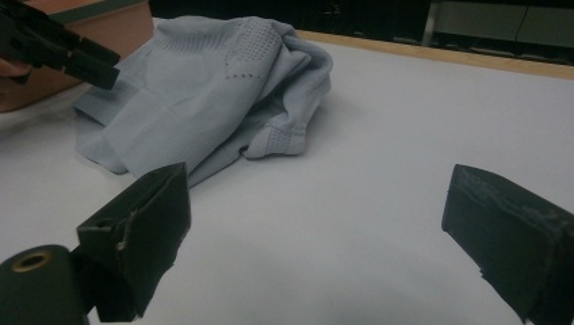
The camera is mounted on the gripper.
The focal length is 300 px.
The surface at x=532, y=214 — depth?
a: 3 centimetres b: 1 centimetre c: 6 centimetres d: 2 centimetres
c: 6 centimetres
In terms of depth, which comes first from the camera: the surface at x=363, y=81 or the surface at x=565, y=178?
a: the surface at x=363, y=81 b: the surface at x=565, y=178
b: the surface at x=565, y=178
distance the surface at x=190, y=257 and the surface at x=532, y=214
a: 32 centimetres b: 18 centimetres
b: 18 centimetres
I need to know which of the surface at x=114, y=211 and the surface at x=190, y=257 is farther from the camera.
a: the surface at x=190, y=257 b: the surface at x=114, y=211
a: the surface at x=190, y=257
